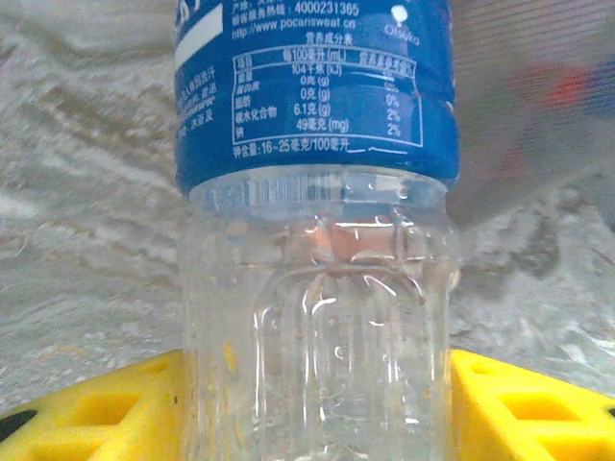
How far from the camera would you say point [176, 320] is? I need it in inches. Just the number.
9.2
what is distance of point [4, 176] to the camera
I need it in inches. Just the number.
8.9
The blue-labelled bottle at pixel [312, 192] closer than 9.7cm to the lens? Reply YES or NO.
YES.
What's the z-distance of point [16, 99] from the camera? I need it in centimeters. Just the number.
24.8
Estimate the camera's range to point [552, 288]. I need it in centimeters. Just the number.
41.7
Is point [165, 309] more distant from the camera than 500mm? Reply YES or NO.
NO.
